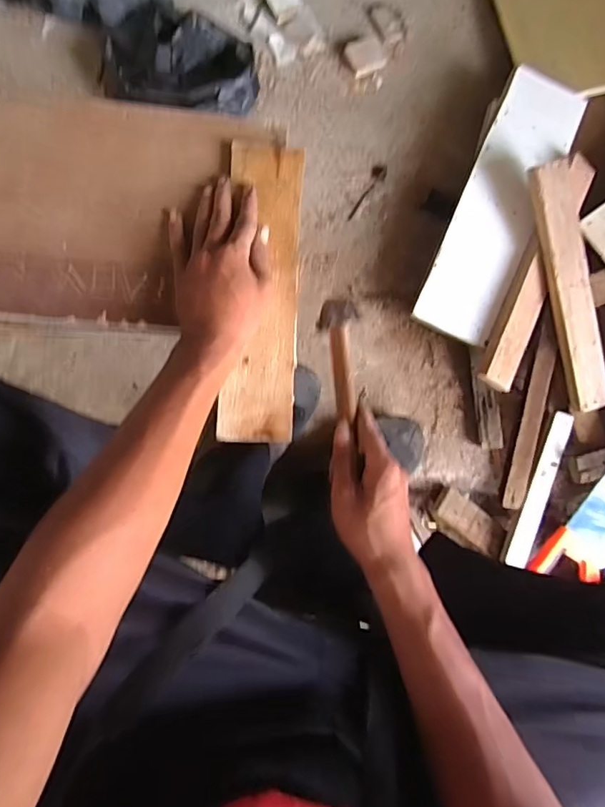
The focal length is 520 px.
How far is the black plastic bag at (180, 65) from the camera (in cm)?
72.4
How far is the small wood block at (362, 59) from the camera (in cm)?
78.2
